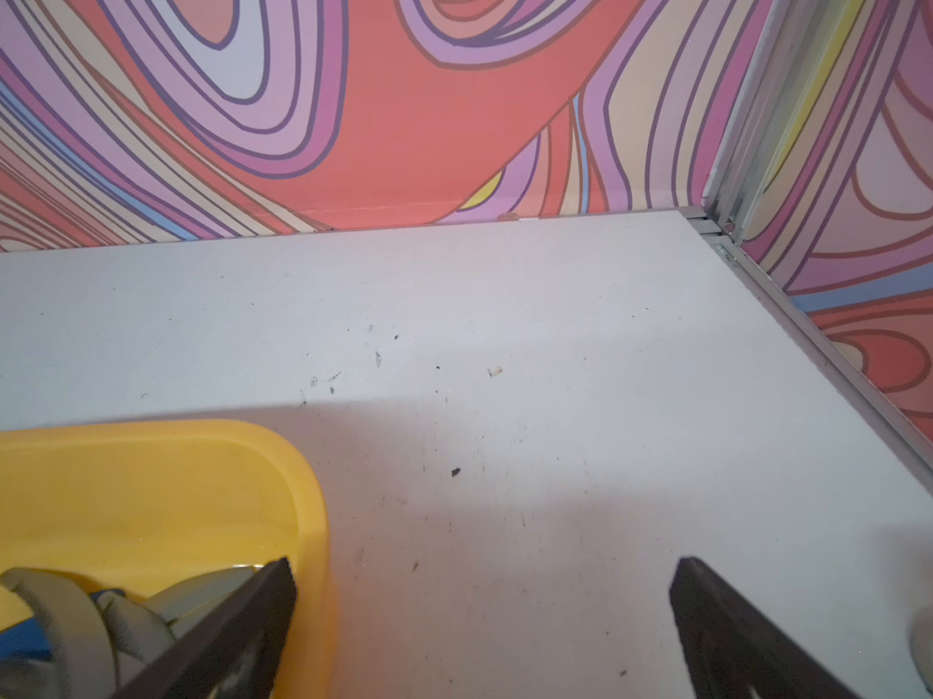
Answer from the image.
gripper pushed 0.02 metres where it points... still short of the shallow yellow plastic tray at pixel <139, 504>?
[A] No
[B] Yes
[B]
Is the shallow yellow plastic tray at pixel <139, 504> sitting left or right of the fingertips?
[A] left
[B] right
[A]
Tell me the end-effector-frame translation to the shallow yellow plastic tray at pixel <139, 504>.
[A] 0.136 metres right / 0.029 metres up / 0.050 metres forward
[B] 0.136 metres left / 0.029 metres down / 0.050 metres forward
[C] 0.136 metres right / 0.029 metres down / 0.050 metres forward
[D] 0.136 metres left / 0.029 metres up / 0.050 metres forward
[B]
